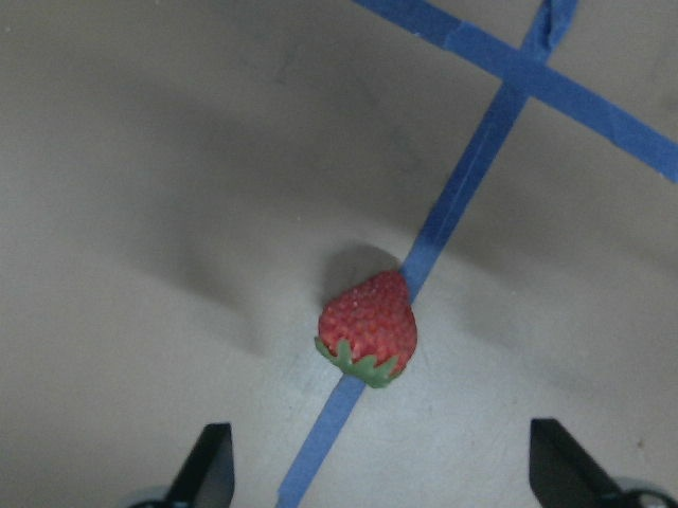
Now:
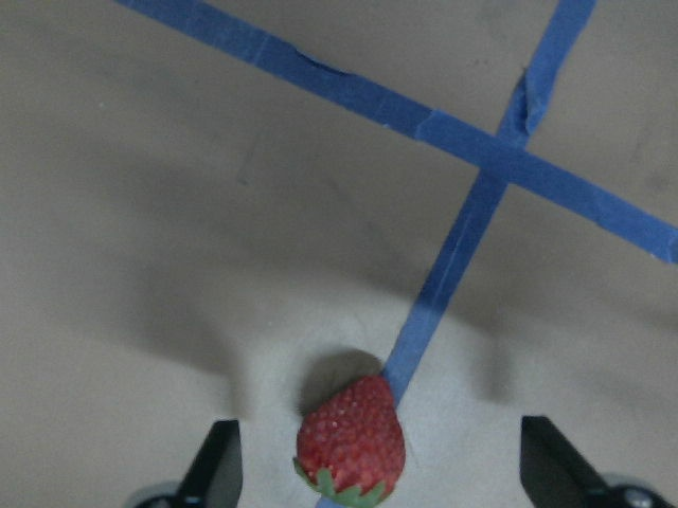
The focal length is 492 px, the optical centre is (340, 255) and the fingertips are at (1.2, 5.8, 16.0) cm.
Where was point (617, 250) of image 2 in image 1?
[628, 168]
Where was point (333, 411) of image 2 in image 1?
[353, 295]
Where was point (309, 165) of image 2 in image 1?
[344, 69]
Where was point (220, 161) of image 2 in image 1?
[262, 61]
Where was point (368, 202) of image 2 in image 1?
[395, 108]
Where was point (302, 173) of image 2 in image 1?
[336, 75]
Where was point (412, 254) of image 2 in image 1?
[433, 160]
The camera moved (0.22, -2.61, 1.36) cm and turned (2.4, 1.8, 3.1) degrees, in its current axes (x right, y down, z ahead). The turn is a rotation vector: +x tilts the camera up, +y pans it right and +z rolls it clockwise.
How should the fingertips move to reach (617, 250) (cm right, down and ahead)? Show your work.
Match in image 1: (628, 168)
Lens distortion: small
Corrected for the turn = (628, 168) rotated by (-2.4, -1.8, -3.1) degrees = (601, 176)
Disparity in y = 176 - 250 = -74 px
Pixels from centre = 176 - 255 = -79 px
Depth = (focal length * move down - pixels from centre * move ahead) / disparity = (492 * (-2.61) - (-79) * 1.36) / (-74) = (-1284.12 - (-107.44)) / (-74) = -1176.68 / (-74) = 15.9 cm
Right of the camera = (x - centre x) * depth / focal length = (617 - 340) * 15.9 / 492 = 9.0 cm
Down from the camera = (y - centre y) * depth / focal length = (250 - 255) * 15.9 / 492 = -0.2 cm
From the fingertips = (right, down, depth) - fingertips = (9.0, -0.2, 15.9) - (1.2, 5.8, 16.0) = (7.8, -6.0, -0.1) cm
Between the fingers? no
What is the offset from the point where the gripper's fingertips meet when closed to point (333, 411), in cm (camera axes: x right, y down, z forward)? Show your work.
Match in image 1: (353, 295)
Lens distortion: small
Corrected for the turn = (353, 295) rotated by (-2.4, -1.8, -3.1) degrees = (340, 315)
Disparity in y = 315 - 411 = -96 px
Pixels from centre = 315 - 255 = 60 px
Depth = (focal length * move down - pixels from centre * move ahead) / disparity = (492 * (-2.61) - 60 * 1.36) / (-96) = (-1284.12 - 81.6) / (-96) = -1365.72 / (-96) = 14.2 cm
Right of the camera = (x - centre x) * depth / focal length = (333 - 340) * 14.2 / 492 = -0.2 cm
Down from the camera = (y - centre y) * depth / focal length = (411 - 255) * 14.2 / 492 = 4.5 cm
From the fingertips = (right, down, depth) - fingertips = (-0.2, 4.5, 14.2) - (1.2, 5.8, 16.0) = (-1.4, -1.3, -1.8) cm
Between the fingers? maybe
